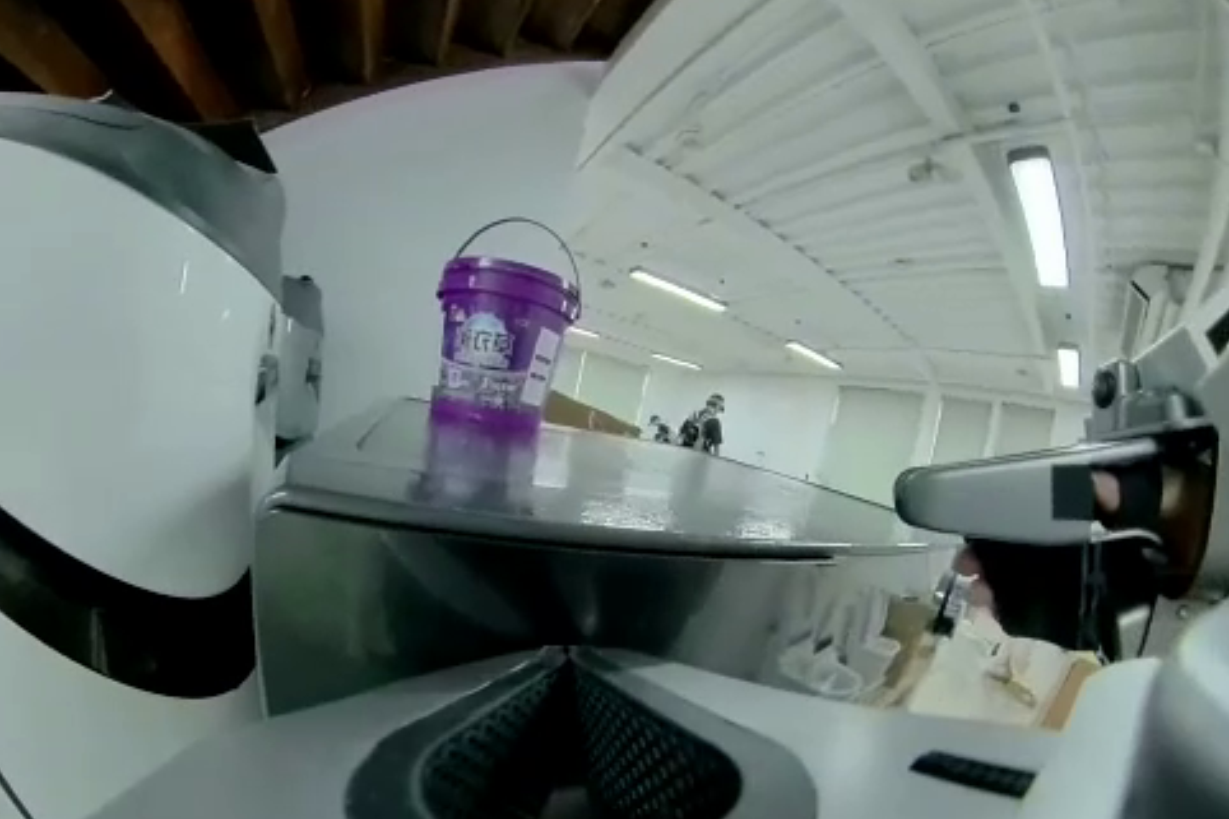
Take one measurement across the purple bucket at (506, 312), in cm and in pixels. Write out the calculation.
Physical size ≈ 13.3 cm
Opposite edges: (444, 311), (565, 333)
Size in the image = √((565 - 444)² + (333 - 311)²) = 123 px
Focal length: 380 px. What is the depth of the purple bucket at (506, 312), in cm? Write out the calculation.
Depth = focal length · physical size / size in the image = 380 · 13.3 / 123 = 41.1 cm
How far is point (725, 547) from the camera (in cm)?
12.6
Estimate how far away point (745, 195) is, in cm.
226.9
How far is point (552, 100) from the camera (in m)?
1.346
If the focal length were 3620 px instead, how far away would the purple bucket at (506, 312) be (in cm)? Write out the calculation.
Depth = focal length · physical size / size in the image = 3620 · 13.3 / 123 = 391.4 cm
